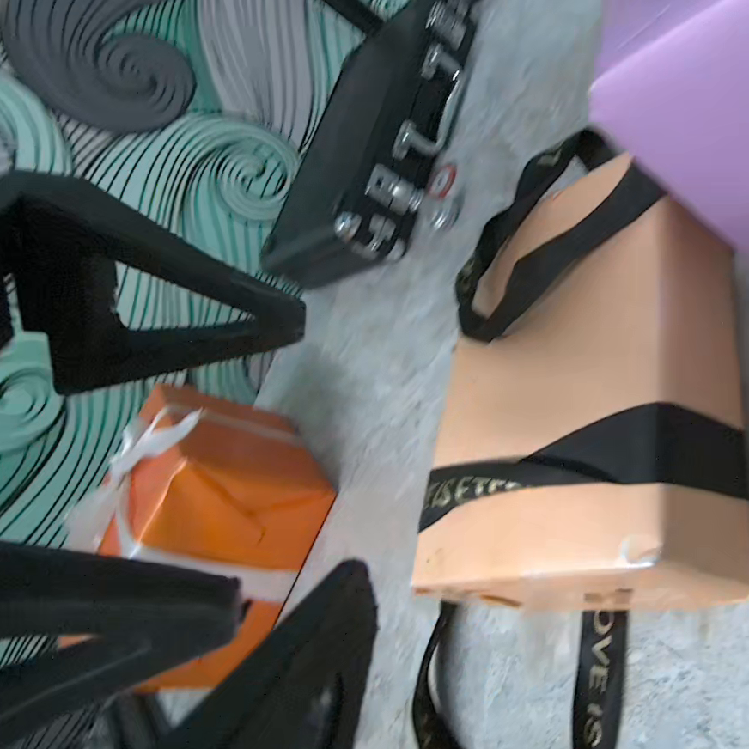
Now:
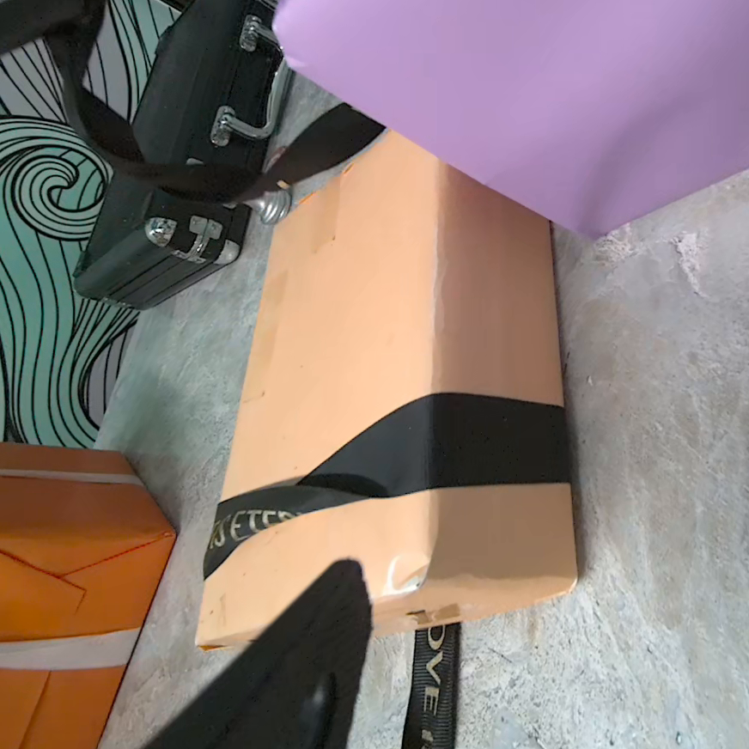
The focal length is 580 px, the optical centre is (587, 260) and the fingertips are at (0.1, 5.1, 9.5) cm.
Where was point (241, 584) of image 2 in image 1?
[461, 541]
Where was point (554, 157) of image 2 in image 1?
out of view
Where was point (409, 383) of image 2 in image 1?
[635, 389]
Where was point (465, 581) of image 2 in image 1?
[682, 568]
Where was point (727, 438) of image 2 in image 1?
out of view
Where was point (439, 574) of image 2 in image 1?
[668, 556]
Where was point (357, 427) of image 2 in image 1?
[582, 420]
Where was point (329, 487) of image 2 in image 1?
[557, 467]
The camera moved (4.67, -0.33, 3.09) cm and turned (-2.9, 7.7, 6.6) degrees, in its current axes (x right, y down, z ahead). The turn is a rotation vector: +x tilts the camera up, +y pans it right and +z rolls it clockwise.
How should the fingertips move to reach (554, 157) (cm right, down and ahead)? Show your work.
Same point in image 1: out of view, so can't triangulate
Estimated depth ≈ 18.5 cm
Right of the camera ≈ -1.1 cm
Down from the camera ≈ -3.1 cm
Offset = (right, down, depth) - fingertips = (-1.1, -3.1, 18.5) - (0.1, 5.1, 9.5) = (-1.2, -8.2, 9.0) cm
Is that point where the fingertips would close? no
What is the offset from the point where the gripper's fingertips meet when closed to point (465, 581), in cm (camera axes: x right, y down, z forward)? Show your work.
Same point in image 1: (682, 568)
Lens distortion: small
Corrected for the turn = (682, 568) rotated by (2.9, -7.7, -6.6) degrees = (634, 519)
Parallax in x = 634 - 465 = 169 px
Pixels from centre = 634 - 587 = 47 px
Depth = (focal length · move right - pixels from centre · move ahead) / parallax = (580 · 4.67 - 47 · 3.09) / 169 = (2708.6 - 145.23) / 169 = 2563.37 / 169 = 15.2 cm
Right of the camera ≈ -3.2 cm
Down from the camera ≈ 7.9 cm
Offset = (right, down, depth) - fingertips = (-3.2, 7.9, 15.2) - (0.1, 5.1, 9.5) = (-3.3, 2.8, 5.7) cm
Is that point where the fingertips would close? no
